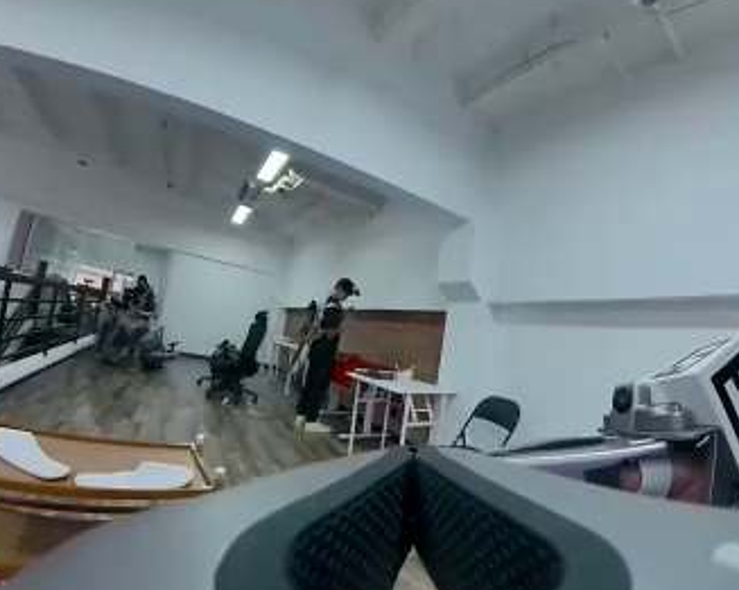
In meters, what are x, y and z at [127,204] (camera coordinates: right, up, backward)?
(-4.556, 1.645, -5.656)

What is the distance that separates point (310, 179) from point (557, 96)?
9.183ft

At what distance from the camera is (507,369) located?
231.1 cm

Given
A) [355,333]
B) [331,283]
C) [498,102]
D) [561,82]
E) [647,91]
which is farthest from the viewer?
[331,283]

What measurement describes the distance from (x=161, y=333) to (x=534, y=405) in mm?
5346

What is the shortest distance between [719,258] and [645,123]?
973 mm

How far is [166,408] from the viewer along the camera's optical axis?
3.176m

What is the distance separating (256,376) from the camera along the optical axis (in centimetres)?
588.8

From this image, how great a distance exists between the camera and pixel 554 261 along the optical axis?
6.635ft

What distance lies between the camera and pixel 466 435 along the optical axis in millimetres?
2370

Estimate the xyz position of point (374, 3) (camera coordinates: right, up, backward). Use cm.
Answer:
(-1.5, 212.3, -202.0)

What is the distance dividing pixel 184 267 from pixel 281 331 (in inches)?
84.11

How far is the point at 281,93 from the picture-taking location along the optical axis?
6.096 ft

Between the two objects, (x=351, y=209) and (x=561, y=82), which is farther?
(x=351, y=209)

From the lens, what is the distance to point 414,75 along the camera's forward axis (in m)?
2.339

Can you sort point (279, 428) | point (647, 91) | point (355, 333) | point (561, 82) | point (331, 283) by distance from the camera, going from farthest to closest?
1. point (331, 283)
2. point (355, 333)
3. point (279, 428)
4. point (561, 82)
5. point (647, 91)

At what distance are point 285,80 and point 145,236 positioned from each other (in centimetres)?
536.5

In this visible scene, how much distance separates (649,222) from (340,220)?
14.571 feet

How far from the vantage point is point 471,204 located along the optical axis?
256.1cm

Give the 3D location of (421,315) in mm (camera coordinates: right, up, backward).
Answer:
(522, -207, -3394)

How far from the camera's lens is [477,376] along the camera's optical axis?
2419 mm

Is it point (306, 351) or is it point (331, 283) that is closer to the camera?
point (306, 351)

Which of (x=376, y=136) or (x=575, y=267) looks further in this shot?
(x=376, y=136)
